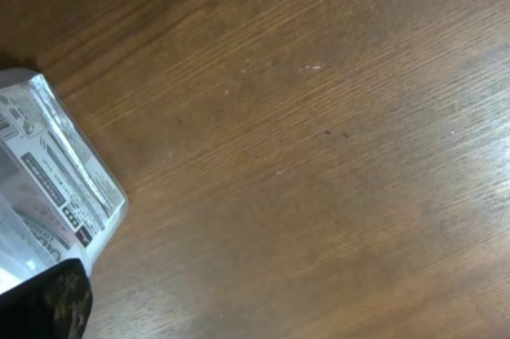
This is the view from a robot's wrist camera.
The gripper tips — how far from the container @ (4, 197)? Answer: 0.151 m
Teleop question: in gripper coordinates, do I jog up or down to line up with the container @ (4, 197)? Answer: down
